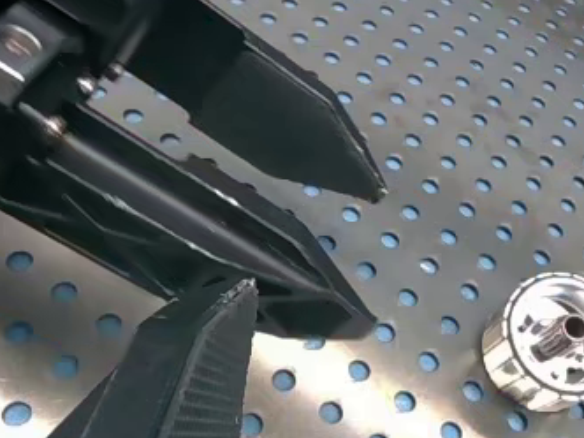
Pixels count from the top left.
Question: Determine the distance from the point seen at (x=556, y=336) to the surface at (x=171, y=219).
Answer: About 5.8 inches.

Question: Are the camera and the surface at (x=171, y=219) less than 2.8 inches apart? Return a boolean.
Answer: False

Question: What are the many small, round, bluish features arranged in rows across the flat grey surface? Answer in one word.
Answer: Holes

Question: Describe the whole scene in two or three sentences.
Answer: Black gripper fingers reach in from the left over a grey metal surface covered with rows of round holes. A shiny, silver, round part with a ridged rim and a hollow center post sits at the right edge. Light reflects brightly off the metal near the bottom.

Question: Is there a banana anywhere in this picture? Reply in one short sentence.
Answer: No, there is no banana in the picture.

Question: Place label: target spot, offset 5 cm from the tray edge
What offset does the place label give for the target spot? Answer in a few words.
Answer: 5 cm

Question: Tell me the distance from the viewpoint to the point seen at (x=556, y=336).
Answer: About 8.5 inches.

